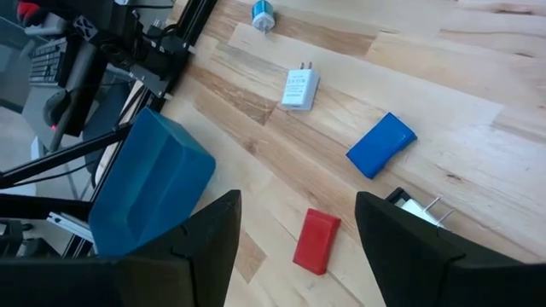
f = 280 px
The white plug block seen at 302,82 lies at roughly 347 mm from the camera.
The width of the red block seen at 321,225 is 35 mm.
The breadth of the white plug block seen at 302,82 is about 39 mm.
